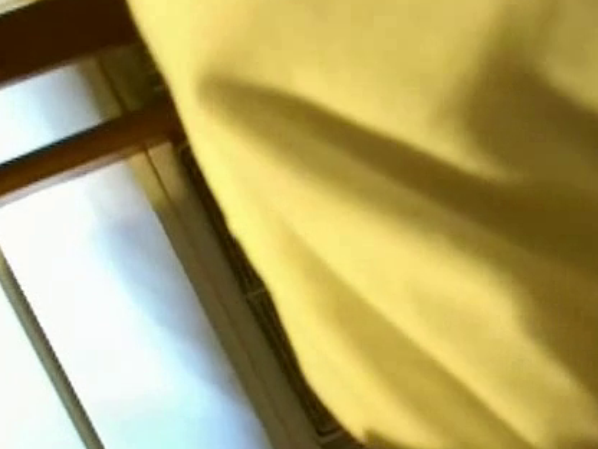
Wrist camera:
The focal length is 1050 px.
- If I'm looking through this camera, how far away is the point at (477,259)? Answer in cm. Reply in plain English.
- The point at (477,259) has a depth from the camera of 11.3 cm.
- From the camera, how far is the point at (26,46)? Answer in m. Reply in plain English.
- Along the camera's viewing axis, the point at (26,46) is 1.099 m out.
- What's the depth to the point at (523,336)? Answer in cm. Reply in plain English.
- Measured from the camera, the point at (523,336) is 11.1 cm away.
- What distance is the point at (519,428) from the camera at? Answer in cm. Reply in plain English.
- The point at (519,428) lies at roughly 11.3 cm from the camera.
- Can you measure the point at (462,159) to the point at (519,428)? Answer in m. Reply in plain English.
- The real-world distance between the point at (462,159) and the point at (519,428) is approximately 0.030 m.
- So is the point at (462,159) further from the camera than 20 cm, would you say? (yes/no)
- No.
